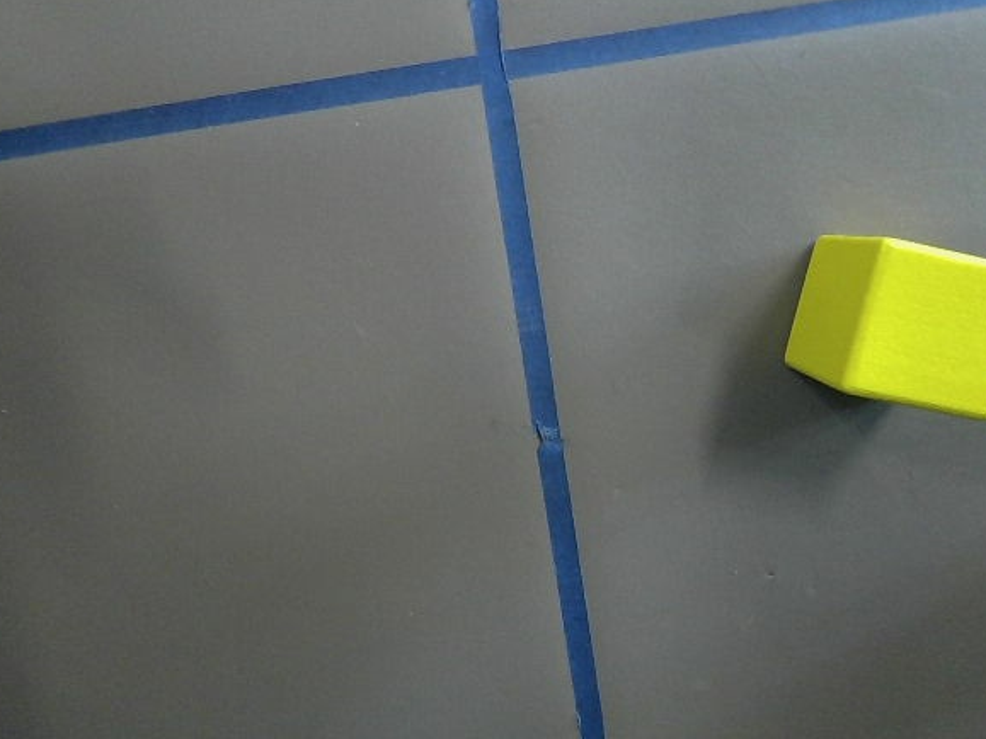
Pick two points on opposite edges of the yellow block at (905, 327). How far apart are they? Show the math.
True size ~ 4.8 cm
Edges: (889, 399), (925, 245)
Size in pixels = sqrt((925 - 889)**2 + (399 - 245)**2) = 158 px
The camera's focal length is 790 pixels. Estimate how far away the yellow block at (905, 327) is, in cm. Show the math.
Distance from the camera = focal length * true size / size in pixels = 790 * 4.8 / 158 = 24.0 cm
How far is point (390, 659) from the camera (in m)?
0.306
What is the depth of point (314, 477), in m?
0.294
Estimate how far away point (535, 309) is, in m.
0.287
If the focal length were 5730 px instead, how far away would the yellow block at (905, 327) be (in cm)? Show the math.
Distance from the camera = focal length * true size / size in pixels = 5730 * 4.8 / 158 = 174.1 cm
